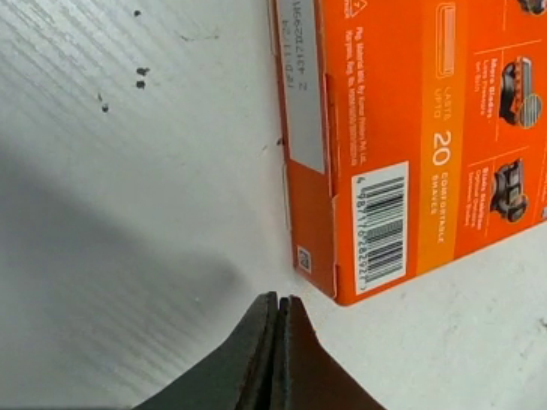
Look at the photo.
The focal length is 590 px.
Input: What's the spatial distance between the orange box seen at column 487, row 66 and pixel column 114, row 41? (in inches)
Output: 3.8 in
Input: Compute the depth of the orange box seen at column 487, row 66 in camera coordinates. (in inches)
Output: 6.3 in
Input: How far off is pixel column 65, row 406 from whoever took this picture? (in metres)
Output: 0.156 m
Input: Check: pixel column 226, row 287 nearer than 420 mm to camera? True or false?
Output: True
